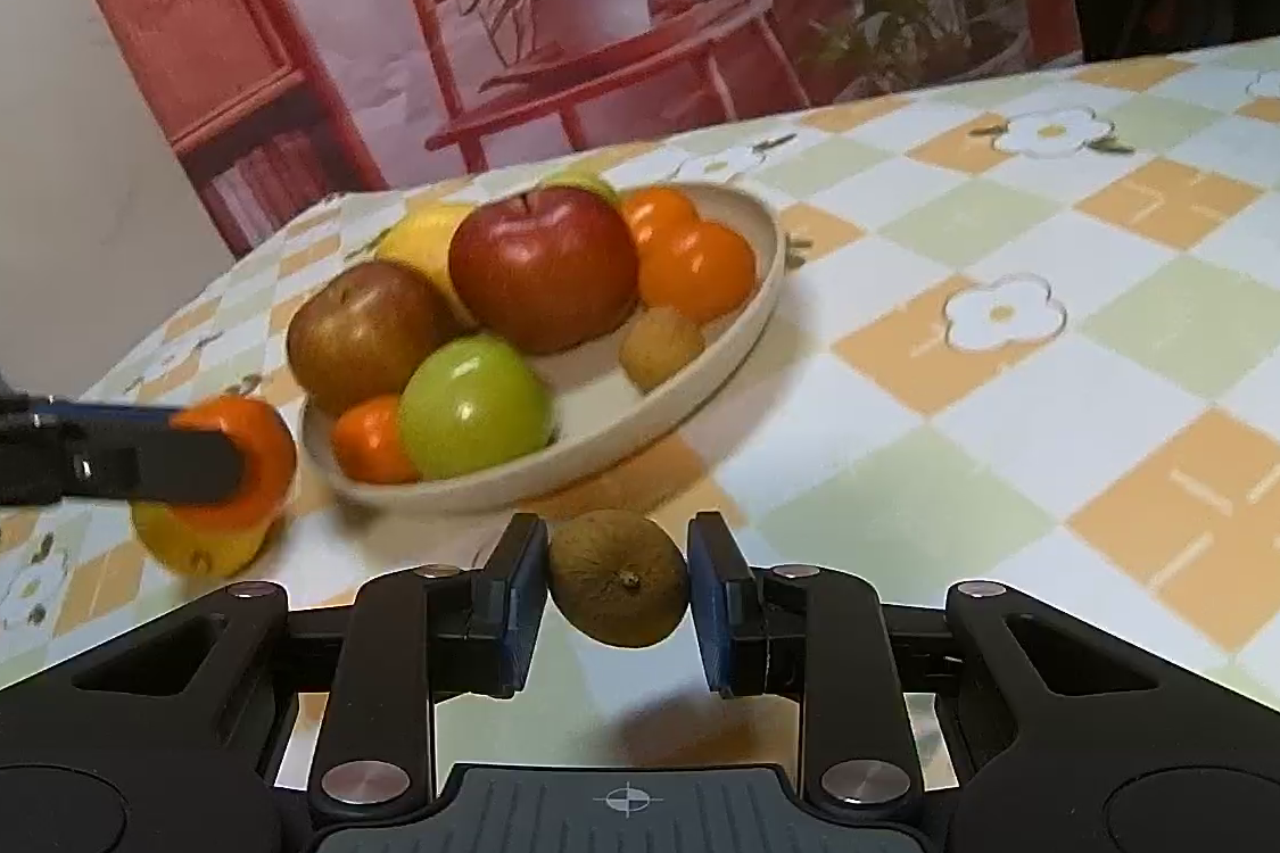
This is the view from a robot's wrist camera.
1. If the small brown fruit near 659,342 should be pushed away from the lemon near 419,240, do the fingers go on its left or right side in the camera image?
left
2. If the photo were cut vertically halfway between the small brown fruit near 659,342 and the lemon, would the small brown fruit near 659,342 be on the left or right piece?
right
